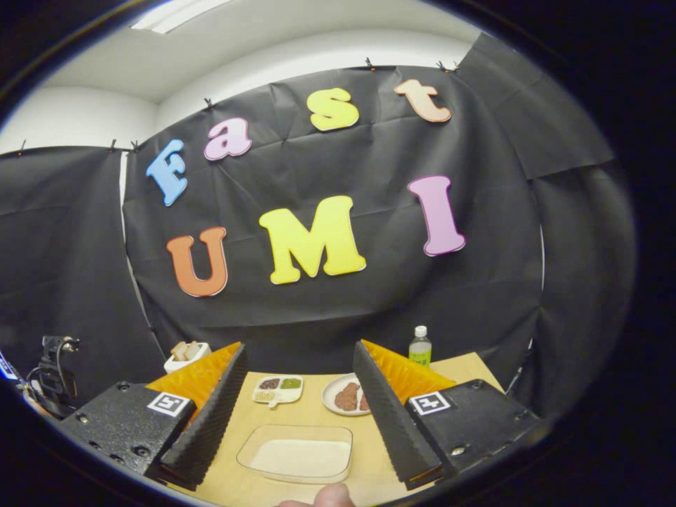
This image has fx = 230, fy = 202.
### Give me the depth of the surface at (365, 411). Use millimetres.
435 millimetres

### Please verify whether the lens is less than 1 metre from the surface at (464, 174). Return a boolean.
True

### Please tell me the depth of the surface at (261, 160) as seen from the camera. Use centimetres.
77.7 centimetres

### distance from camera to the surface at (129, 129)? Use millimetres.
945 millimetres

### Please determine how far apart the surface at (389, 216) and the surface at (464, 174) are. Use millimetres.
363 millimetres

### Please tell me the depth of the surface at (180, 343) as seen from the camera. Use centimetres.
57.9 centimetres

